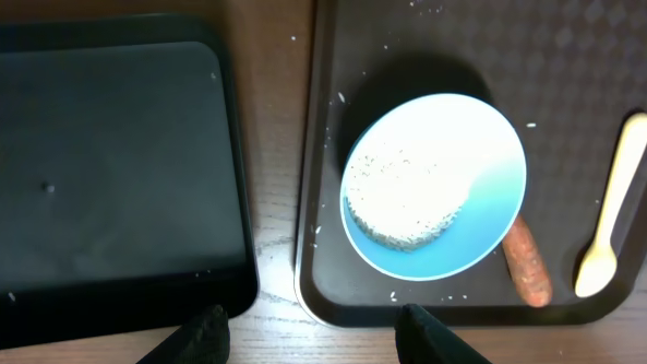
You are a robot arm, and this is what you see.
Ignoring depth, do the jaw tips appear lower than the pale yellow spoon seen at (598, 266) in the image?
Yes
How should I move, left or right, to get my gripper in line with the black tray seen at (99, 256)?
left
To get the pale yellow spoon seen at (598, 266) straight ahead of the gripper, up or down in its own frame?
down
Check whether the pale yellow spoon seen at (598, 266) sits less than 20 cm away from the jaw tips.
No
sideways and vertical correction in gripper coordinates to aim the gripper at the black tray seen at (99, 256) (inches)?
5.9 left; 3.1 down
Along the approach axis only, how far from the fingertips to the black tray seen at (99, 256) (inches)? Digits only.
5.4
